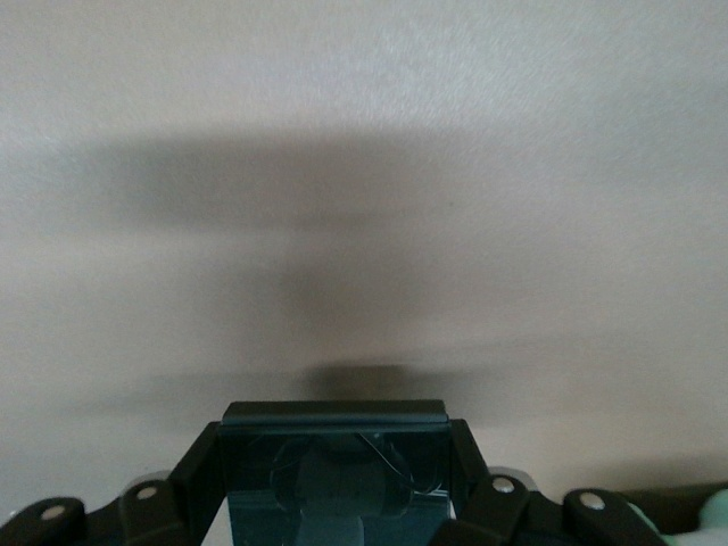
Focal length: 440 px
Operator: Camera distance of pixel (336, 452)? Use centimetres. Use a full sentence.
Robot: The distance from the camera to pixel (336, 452) is 13.5 centimetres.
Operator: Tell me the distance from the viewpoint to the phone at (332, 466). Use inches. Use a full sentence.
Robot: The range from the camera to the phone at (332, 466) is 5.3 inches.
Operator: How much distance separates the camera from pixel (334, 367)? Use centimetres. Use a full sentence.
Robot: Seen from the camera, pixel (334, 367) lies at a depth of 17.5 centimetres.
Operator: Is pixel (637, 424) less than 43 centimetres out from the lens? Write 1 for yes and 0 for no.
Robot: 1
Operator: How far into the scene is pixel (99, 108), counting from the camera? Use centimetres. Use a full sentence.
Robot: From the lens, pixel (99, 108) is about 14.4 centimetres away.
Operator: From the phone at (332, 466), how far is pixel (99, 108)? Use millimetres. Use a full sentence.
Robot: Pixel (99, 108) lies at a distance from the phone at (332, 466) of about 138 millimetres.
